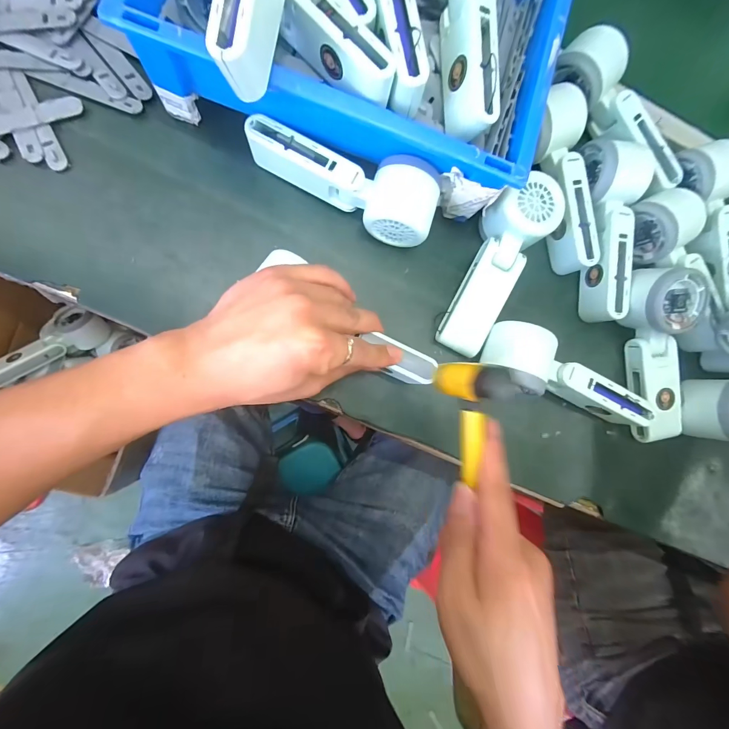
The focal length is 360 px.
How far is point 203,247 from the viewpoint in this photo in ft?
1.03

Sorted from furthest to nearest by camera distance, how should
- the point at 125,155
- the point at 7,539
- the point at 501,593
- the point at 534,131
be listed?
the point at 7,539 → the point at 125,155 → the point at 534,131 → the point at 501,593

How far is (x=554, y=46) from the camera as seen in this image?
0.922 feet

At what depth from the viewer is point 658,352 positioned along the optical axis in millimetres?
347

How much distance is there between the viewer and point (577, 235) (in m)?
0.33

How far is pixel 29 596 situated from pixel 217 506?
87.7 cm

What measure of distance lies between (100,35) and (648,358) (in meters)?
0.57

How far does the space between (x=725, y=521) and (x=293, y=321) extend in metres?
0.50

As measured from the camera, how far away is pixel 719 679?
18.14 inches

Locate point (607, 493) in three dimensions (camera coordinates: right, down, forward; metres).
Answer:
(0.247, 0.132, 0.365)

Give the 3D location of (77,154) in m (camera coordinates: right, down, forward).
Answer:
(-0.241, -0.176, 0.301)

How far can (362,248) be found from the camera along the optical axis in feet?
1.12

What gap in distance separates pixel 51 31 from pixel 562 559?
860mm

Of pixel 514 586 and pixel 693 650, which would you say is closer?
pixel 514 586

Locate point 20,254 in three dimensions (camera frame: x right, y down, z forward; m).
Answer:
(-0.276, -0.088, 0.287)

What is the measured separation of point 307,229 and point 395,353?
0.15m

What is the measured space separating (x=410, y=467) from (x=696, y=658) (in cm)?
45.5

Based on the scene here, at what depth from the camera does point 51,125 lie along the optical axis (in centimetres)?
29.5

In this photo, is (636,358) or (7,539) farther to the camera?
(7,539)

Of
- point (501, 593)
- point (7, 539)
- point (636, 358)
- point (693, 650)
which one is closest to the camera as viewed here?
point (501, 593)

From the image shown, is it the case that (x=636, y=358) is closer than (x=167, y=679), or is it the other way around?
(x=167, y=679)

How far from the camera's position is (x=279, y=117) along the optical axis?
0.30 m

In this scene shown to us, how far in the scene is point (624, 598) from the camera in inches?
20.99
